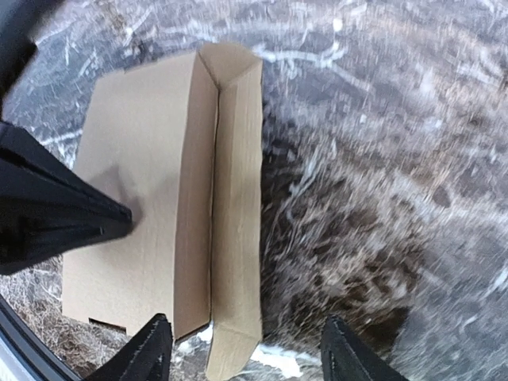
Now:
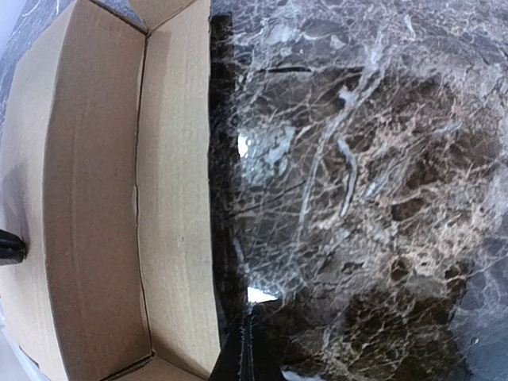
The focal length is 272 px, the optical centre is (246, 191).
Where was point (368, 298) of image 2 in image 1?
[302, 296]
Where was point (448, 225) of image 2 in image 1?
[345, 257]
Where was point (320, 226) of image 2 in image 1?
[275, 258]
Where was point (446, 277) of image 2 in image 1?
[345, 285]
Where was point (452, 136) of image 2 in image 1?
[348, 212]
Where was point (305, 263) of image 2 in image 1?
[267, 278]
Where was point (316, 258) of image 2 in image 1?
[273, 275]
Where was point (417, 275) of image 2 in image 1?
[327, 284]
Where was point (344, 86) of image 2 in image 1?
[292, 183]
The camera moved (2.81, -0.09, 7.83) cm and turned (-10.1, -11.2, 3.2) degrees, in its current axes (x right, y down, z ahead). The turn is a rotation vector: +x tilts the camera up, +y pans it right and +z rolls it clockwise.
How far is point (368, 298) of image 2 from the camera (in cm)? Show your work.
Same point in image 1: (302, 296)
Lens distortion: too large to triangulate
Estimated depth ≈ 8.0 cm
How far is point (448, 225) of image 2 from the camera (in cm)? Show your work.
Same point in image 1: (345, 257)
Lens distortion: too large to triangulate
Estimated depth ≈ 7.0 cm
